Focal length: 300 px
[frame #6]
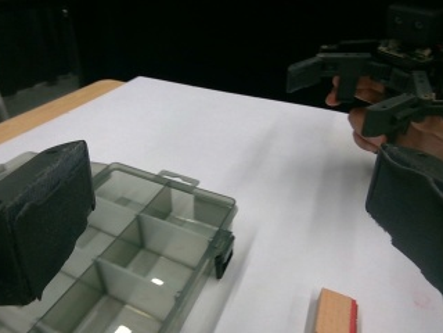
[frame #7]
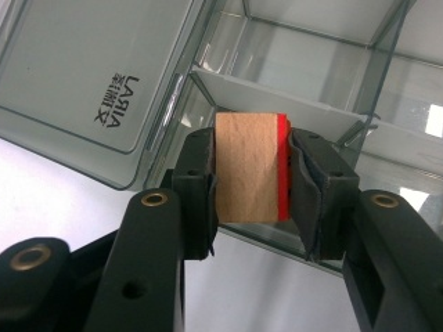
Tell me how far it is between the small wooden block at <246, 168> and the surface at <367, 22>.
8.5 cm
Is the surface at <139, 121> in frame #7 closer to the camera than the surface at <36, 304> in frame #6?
yes
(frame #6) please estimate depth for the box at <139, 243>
24.7 cm
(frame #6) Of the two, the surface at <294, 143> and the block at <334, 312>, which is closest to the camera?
the block at <334, 312>
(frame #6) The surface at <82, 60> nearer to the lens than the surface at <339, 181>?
no
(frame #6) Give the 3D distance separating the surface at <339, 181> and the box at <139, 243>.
23.8 cm
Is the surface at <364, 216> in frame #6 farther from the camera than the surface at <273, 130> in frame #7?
yes
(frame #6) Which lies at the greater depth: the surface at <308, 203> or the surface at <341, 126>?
the surface at <341, 126>
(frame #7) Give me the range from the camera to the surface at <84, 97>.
15.2 cm
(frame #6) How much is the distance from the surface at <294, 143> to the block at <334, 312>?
25.6 cm
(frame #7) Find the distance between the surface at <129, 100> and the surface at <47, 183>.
6.5 cm
